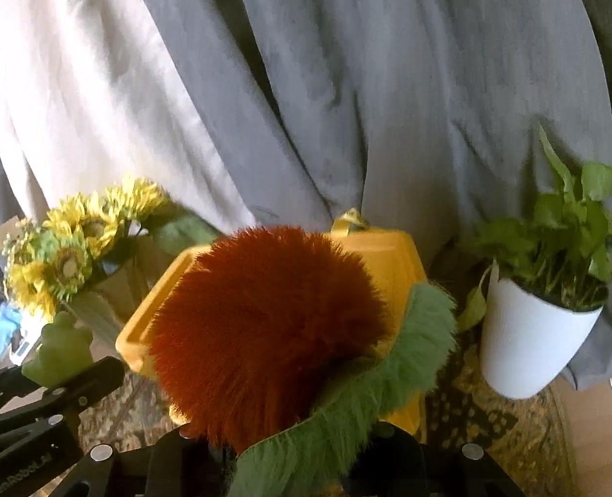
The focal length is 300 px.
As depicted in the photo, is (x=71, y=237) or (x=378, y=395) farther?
(x=71, y=237)

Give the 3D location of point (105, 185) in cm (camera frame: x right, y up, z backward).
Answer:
(-33.8, 12.2, -43.2)

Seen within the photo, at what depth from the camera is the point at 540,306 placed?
0.654ft

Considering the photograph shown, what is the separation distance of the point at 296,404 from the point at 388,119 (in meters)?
0.28

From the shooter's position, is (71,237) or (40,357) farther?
(71,237)

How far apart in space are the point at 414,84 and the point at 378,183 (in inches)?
4.75

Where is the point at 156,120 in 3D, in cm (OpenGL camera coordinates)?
(-21.1, 19.5, -37.5)

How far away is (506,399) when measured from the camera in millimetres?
269

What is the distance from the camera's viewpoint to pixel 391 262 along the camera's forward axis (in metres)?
0.35

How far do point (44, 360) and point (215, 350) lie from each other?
12.1cm

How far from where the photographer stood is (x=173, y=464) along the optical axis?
54mm

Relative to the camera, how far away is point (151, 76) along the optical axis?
36.4cm

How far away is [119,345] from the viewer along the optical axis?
241mm

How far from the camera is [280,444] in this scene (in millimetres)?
58

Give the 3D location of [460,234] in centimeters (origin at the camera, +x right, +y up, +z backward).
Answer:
(22.1, 2.6, -39.3)

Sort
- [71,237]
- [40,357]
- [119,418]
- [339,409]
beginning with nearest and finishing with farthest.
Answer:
[339,409]
[40,357]
[71,237]
[119,418]

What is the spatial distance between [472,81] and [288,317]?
1.172 ft

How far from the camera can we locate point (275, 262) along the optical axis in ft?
0.27

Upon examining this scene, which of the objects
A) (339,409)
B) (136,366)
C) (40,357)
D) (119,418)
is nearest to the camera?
(339,409)

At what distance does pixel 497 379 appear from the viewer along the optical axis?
279mm

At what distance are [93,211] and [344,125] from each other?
1.118ft

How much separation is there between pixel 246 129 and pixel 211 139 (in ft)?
0.48

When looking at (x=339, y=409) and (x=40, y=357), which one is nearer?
(x=339, y=409)
